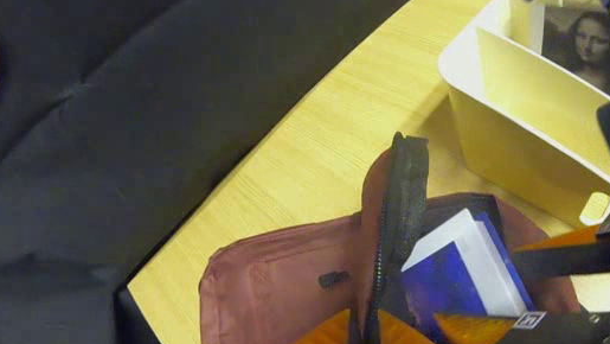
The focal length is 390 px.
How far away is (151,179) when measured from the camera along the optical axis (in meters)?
0.49

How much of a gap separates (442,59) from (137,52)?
0.32m

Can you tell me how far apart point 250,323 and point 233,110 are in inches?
12.81

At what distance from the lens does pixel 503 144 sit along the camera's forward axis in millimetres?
350

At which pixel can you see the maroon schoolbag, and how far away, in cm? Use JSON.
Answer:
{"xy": [270, 290], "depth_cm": 38.7}

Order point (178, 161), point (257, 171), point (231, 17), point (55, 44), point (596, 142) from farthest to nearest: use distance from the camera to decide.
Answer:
point (257, 171) > point (178, 161) > point (231, 17) > point (596, 142) > point (55, 44)

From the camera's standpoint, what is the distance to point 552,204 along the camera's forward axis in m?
0.37

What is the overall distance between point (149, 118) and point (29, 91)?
16.0 centimetres

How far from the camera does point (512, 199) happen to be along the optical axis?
16.84 inches

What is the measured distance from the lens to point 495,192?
1.456 ft

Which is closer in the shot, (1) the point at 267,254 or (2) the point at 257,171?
(1) the point at 267,254

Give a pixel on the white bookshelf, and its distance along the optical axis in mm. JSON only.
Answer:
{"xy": [519, 123], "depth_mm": 297}

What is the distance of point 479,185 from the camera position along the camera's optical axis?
0.46 meters

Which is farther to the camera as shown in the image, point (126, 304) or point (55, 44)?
point (126, 304)

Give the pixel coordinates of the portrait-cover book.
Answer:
(584, 46)

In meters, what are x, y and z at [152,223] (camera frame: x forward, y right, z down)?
(0.550, -0.238, 0.090)

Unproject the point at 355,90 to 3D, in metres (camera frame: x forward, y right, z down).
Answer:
(0.629, 0.085, -0.158)

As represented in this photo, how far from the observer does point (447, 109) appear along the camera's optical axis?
1.766 ft

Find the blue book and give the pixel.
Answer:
(466, 266)

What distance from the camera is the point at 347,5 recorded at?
562 mm

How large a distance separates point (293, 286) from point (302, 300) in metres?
0.02

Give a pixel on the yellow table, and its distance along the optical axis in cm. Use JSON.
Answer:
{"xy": [329, 123], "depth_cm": 61.2}
